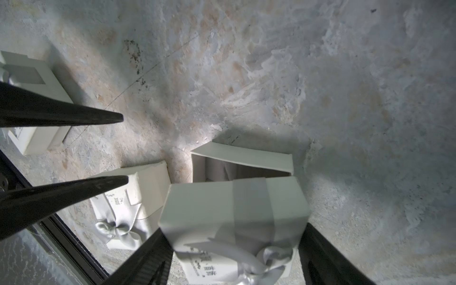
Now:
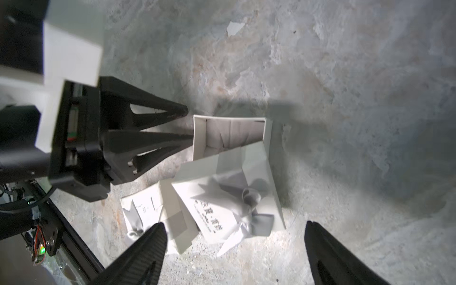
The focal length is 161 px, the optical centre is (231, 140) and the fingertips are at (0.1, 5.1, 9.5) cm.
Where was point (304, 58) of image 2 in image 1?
[373, 60]
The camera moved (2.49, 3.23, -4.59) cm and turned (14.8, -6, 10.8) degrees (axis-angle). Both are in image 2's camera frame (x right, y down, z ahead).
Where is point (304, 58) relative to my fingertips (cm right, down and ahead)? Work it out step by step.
Same point in image 1: (373, 60)
Lens distortion: small
With the camera's turn undone = (373, 60) rotated by (-14.8, 6, -10.8) degrees = (373, 77)
Shift in x = 373 − 304 = 69 px
Pixels from centre = 373 − 231 = 142 px
Depth = (focal length × move right − pixels from centre × move ahead) ÷ shift = (161 × 2.49 − 142 × (-4.59)) ÷ 69 = (400.89 − (-651.78)) ÷ 69 = 1052.67 ÷ 69 = 15.3 cm
Right of the camera ≈ 6.9 cm
Down from the camera ≈ -7.3 cm
Offset = (right, down, depth) − fingertips = (6.9, -7.3, 15.3) − (0.1, 5.1, 9.5) = (6.8, -12.4, 5.8) cm
Between the fingers? no
